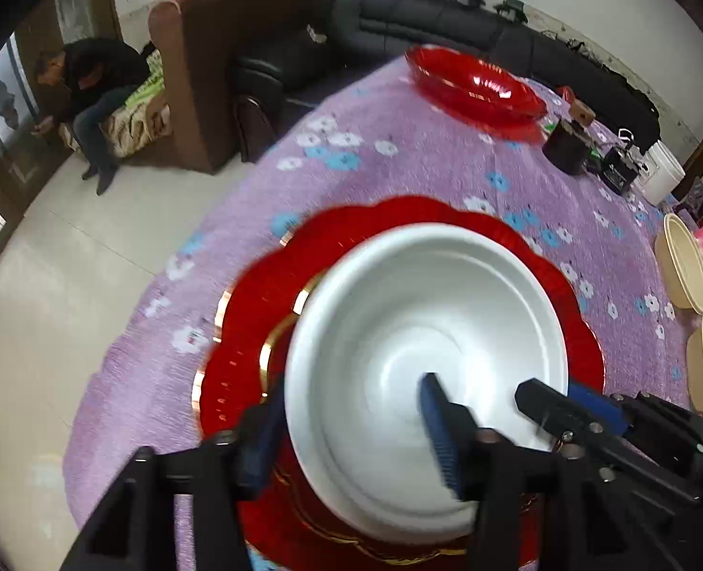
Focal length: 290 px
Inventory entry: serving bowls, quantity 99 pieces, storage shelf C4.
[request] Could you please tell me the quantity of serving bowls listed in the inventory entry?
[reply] 99 pieces
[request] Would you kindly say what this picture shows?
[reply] A white bowl sits on red, gold-edged scalloped dishes on a flowered tablecloth, with black gripper parts in the foreground.
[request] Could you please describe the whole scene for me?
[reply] The view looks down at a table in an indoor room, with bowls and dishes on a patterned cloth and dark gripper parts in front. Behind the table is a black sofa, and a person sits bent forward at the upper left. The floor is pale and shiny.
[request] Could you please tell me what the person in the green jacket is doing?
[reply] The person's top is actually black, and they are sitting bent forward.
[request] How far from the camera would you say point (427,349) is?
[reply] Approx. 13.3 centimeters.
